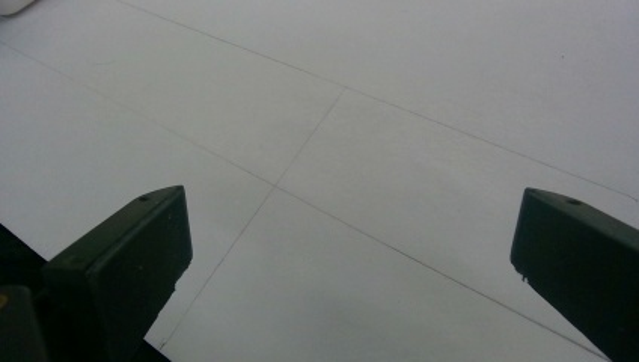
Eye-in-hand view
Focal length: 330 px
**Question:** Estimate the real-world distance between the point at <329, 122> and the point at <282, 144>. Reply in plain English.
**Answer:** Around 1.4 inches.

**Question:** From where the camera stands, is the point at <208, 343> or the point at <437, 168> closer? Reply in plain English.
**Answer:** The point at <208, 343> is nearer the lens.

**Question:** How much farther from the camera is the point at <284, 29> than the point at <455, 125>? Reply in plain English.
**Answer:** 2.3 inches more distance.

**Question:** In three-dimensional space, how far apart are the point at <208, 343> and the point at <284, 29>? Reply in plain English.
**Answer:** 9.6 inches or so.

